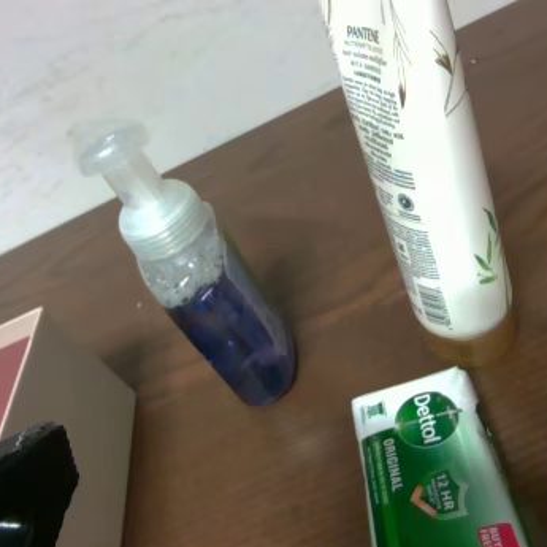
[INFO] the soap bar located at (x=436, y=478) lateral displacement from the fingertips: 4.9 centimeters to the right
[INFO] sideways offset of the pump bottle located at (x=208, y=286) from fingertips: 5.1 centimeters to the left
[INFO] the pump bottle located at (x=208, y=286) distance to camera: 24.6 centimeters
[INFO] the soap bar located at (x=436, y=478) forward distance from tips along the tool axis: 8.2 centimeters
